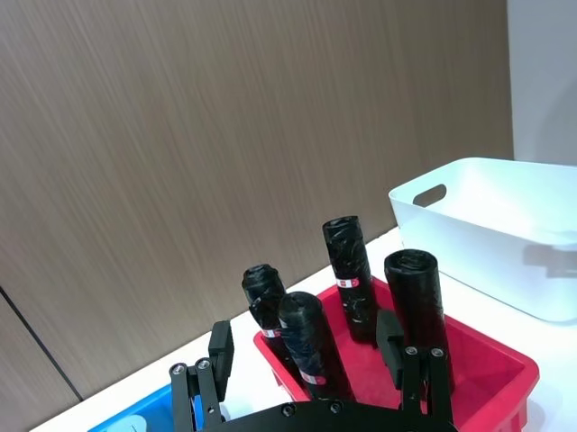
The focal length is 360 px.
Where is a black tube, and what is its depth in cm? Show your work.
Position in the image: (307, 337)
Endpoints: (292, 357), (334, 342)
Size in the image = sqrt((334 - 292)^2 + (357 - 342)^2) = 45 px
Actual size ≈ 4.0 cm
Depth = focal length * actual size / size in the image = 360 * 4.0 / 45 = 32.0 cm
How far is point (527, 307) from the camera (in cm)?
41.5
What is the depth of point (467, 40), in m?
0.716
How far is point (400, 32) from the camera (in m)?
0.638
